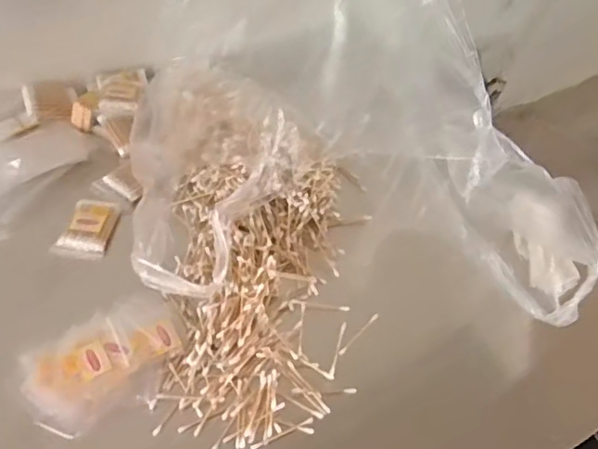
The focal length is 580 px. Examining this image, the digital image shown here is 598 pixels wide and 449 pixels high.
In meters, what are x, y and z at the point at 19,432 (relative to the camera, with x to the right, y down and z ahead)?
(-0.282, 0.210, 0.592)

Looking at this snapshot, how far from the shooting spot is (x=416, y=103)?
0.86 meters

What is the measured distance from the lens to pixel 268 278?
0.69 metres

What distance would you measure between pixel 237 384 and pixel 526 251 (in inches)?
15.84

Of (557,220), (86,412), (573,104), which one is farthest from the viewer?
(573,104)

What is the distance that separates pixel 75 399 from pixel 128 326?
92mm

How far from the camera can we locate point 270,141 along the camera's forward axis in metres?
0.71

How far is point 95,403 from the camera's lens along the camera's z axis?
61.3cm

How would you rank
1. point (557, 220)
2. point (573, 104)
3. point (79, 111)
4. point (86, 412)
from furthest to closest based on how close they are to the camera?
point (573, 104) > point (79, 111) > point (557, 220) > point (86, 412)

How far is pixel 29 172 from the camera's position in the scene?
78.5 centimetres

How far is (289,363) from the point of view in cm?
64.9

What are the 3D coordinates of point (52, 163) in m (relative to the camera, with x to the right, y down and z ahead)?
(-0.335, -0.082, 0.802)

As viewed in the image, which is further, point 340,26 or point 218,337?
point 340,26

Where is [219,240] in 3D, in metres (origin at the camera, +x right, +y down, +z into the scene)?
(-0.093, 0.019, 0.683)

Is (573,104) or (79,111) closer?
(79,111)

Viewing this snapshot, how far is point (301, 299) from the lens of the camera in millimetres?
707

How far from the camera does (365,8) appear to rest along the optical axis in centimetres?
90.6

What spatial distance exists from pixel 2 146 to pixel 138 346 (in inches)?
14.60

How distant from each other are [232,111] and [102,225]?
223 mm

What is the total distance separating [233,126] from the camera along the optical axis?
773 mm

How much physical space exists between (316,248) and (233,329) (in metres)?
0.16

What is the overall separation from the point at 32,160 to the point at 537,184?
679mm

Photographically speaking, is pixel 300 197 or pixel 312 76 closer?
pixel 300 197
